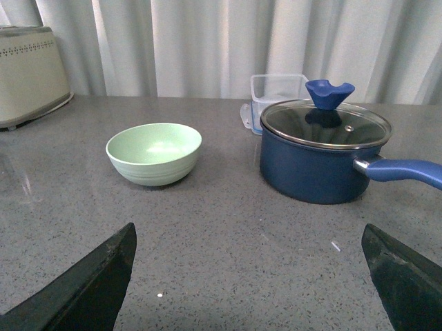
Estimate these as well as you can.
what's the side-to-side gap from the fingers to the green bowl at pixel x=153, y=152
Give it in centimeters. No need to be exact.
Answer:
left 12
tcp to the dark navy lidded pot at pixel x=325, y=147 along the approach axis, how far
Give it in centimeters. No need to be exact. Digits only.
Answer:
21
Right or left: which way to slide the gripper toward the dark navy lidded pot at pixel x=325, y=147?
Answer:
right
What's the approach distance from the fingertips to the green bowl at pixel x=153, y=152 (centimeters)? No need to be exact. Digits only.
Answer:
33
